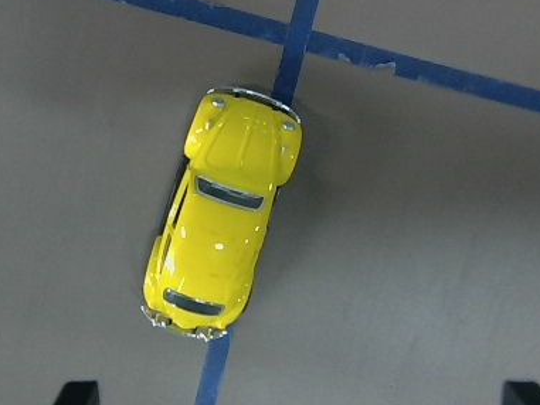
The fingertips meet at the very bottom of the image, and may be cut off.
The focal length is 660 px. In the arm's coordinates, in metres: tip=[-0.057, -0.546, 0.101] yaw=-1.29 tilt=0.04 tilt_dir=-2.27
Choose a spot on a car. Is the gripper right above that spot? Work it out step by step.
Car: at (243, 143)
Going straight down, the gripper lands at: (269, 256)
Gap right in the picture ≈ -0.010 m
Gap up in the picture ≈ 0.051 m
Picture right, in the arm's axes = (cos(yaw), sin(yaw)) = (cos(-1.29), sin(-1.29)) = (0.277, -0.961)
Picture up, in the arm's axes = (-sin(yaw), cos(yaw)) = (0.961, 0.277)
Move = gap right * picture right + gap up * picture up = -0.010 * (0.277, -0.961) + 0.051 * (0.961, 0.277) = (0.046, 0.024) m
Goal = tip + move = (-0.057, -0.546) + (0.046, 0.024) = (-0.011, -0.522) m
Length of the move = sqrt(0.046^2 + 0.024^2) = 0.052 m
Lined up (within 0.02 m)? 0.052 >= 0.02, so no
